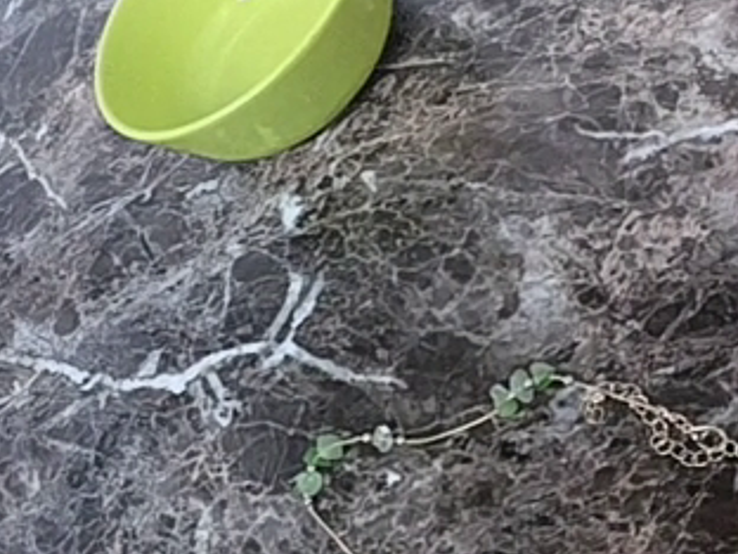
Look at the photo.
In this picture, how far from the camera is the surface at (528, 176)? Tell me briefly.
It's about 231 mm away.
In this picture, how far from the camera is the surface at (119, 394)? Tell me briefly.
It's about 288 mm away.
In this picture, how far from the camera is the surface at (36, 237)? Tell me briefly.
It's about 353 mm away.
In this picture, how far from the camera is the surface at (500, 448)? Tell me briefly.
It's about 206 mm away.
